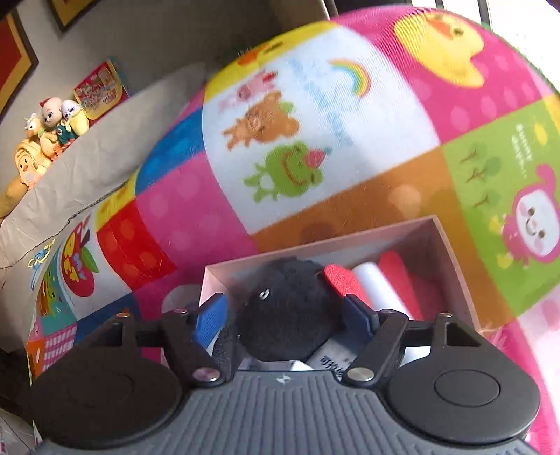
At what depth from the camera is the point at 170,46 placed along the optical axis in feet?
2.337

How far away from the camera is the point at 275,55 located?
25.8 centimetres

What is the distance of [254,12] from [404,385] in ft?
3.373

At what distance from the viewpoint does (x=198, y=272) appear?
27.3 cm

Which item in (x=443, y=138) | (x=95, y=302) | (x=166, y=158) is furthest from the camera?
(x=95, y=302)

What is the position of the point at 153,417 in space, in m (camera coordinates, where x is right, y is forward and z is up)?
(-0.027, 0.039, -0.037)

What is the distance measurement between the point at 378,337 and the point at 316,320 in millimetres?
98

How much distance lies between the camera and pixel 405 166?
206 millimetres

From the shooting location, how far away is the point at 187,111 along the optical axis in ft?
0.982

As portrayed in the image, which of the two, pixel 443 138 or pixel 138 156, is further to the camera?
pixel 138 156

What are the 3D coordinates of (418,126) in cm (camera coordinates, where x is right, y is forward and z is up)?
(12.0, 19.5, 9.7)

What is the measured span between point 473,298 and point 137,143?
96.8cm

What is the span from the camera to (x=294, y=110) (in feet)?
0.698

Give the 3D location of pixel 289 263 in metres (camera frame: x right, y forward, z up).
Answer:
(0.005, 0.193, -0.020)

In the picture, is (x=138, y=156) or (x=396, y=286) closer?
(x=396, y=286)

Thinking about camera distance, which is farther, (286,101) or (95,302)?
(95,302)

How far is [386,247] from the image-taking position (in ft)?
0.638

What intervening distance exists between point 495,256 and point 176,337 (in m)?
0.273

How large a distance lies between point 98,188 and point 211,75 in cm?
64.1

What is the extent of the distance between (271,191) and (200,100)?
0.184 m

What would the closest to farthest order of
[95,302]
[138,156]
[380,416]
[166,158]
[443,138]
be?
[380,416] → [443,138] → [166,158] → [95,302] → [138,156]

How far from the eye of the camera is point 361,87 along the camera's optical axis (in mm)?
200

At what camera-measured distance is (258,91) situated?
9.25 inches
